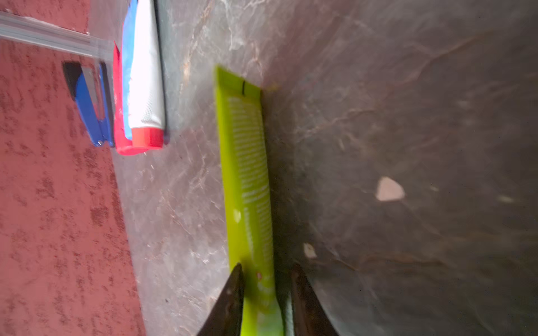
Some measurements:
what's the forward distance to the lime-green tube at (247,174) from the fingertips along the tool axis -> 1.2 cm
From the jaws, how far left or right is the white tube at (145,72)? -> left 11.5 cm
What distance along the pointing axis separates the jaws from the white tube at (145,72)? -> 13.5 cm
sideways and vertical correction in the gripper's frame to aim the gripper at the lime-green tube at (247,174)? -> left 0.9 cm, up 4.7 cm
